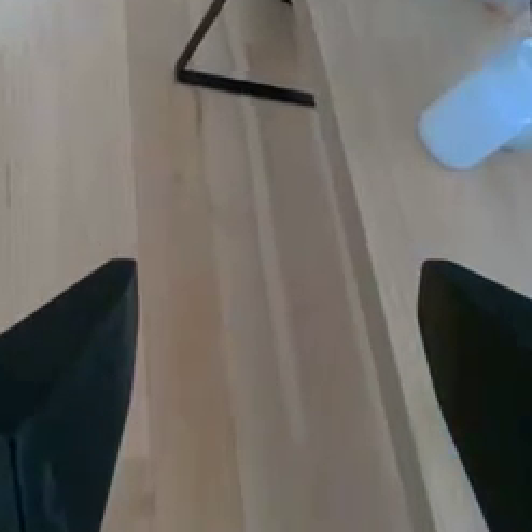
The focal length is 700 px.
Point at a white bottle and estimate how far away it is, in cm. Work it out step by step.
Location: (520, 98)
Opposite edges: (471, 74), (519, 132)
Apparent span = sqrt((519 - 471)**2 + (132 - 74)**2) = 75 px
Physical span ~ 3.2 cm
Depth = focal length * physical span / apparent span = 700 * 3.2 / 75 = 29.9 cm
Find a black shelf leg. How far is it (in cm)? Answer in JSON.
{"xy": [220, 1], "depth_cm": 43.2}
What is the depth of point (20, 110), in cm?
41.7
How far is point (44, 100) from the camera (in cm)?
42.8
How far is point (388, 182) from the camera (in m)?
0.298
